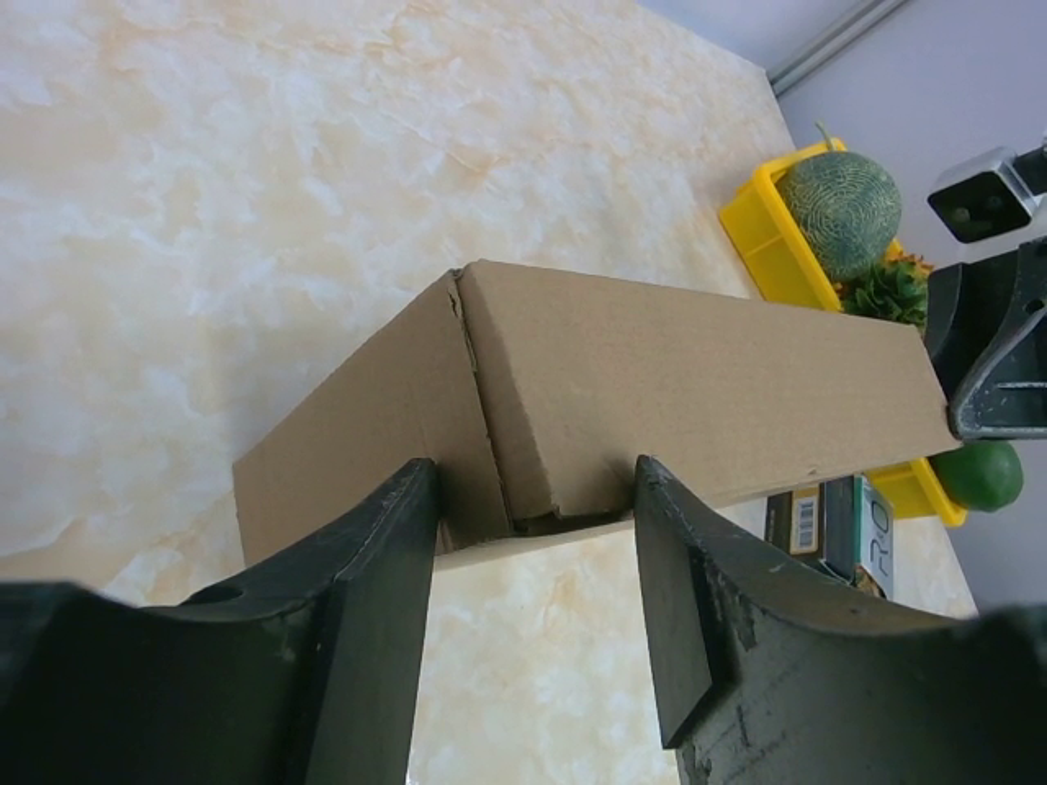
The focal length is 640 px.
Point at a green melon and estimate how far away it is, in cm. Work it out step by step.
Location: (841, 197)
Edges: (786, 173), (887, 245)
Apparent span = √((887 - 786)² + (245 - 173)²) = 124 px
Actual span ≈ 11.1 cm
Distance from the camera = focal length × actual span / apparent span = 640 × 11.1 / 124 = 57.3 cm
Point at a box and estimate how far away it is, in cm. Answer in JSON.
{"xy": [529, 376], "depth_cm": 13.7}
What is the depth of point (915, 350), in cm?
29.7
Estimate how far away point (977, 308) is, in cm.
34.5
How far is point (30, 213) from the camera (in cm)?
25.4
